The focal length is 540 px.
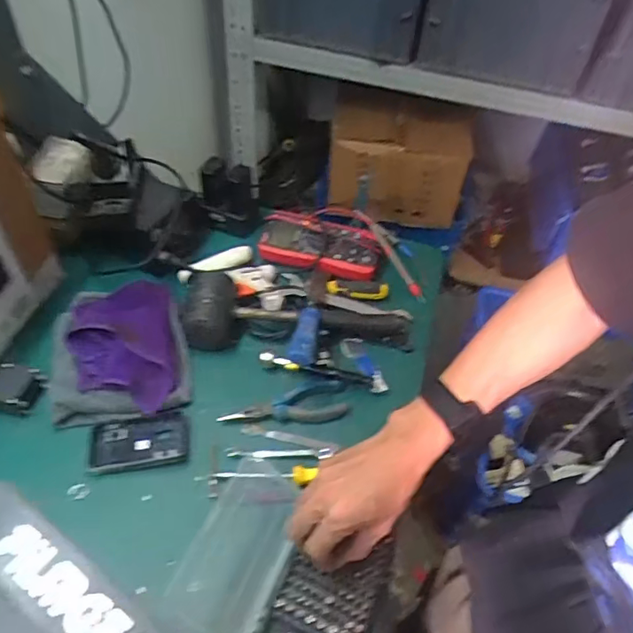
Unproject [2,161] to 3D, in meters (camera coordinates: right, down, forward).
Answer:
(-0.362, -0.178, 0.618)

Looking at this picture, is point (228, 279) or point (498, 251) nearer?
point (228, 279)

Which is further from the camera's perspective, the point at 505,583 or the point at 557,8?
the point at 557,8

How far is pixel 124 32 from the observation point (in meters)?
0.854

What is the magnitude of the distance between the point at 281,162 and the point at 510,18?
67.4 centimetres

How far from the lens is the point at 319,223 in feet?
2.817

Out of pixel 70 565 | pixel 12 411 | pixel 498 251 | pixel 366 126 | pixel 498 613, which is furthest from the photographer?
pixel 498 251

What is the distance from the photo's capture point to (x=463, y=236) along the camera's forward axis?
70.03 inches

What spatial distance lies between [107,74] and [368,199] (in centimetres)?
63.0

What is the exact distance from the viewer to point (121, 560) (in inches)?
22.37

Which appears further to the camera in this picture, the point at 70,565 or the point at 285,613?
the point at 285,613

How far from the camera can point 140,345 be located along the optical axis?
68.7 centimetres

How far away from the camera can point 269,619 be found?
19.99 inches

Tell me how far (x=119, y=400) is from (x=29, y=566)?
1.459 feet

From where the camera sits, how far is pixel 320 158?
1.524 m

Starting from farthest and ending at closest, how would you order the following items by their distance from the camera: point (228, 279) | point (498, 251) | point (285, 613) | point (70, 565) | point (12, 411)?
point (498, 251), point (228, 279), point (12, 411), point (285, 613), point (70, 565)

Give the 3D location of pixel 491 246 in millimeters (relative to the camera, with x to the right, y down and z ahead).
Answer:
(563, -224, 1730)

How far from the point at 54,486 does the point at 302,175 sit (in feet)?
3.801

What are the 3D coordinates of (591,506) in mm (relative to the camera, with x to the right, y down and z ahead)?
(193, 133, 377)

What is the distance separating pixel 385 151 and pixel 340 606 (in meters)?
1.052

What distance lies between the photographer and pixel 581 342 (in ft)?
1.544

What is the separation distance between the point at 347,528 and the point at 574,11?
1.108 m

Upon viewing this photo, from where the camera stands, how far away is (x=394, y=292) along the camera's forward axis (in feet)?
2.636
